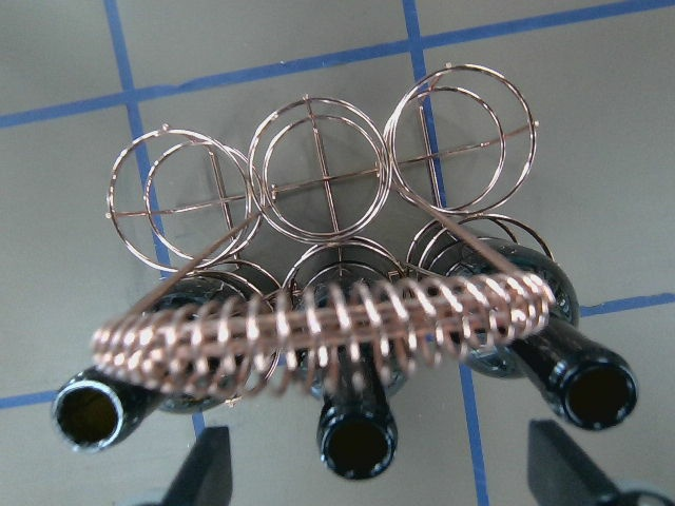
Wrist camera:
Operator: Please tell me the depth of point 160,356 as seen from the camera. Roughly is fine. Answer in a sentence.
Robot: I'd estimate 4 inches.
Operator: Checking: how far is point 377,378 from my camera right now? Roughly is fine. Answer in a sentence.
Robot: It's 7 inches away.
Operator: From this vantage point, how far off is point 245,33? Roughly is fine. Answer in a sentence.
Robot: Point 245,33 sits about 15 inches away.
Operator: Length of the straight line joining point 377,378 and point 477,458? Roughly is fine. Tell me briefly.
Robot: About 12 inches, straight-line.
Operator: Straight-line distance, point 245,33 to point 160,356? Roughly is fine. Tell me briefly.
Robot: Just about 14 inches.
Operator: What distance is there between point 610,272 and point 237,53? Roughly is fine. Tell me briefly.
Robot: About 14 inches.
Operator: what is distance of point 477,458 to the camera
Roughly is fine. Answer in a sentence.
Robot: I'd say 17 inches.
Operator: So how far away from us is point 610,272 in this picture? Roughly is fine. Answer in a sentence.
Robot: That's 16 inches.
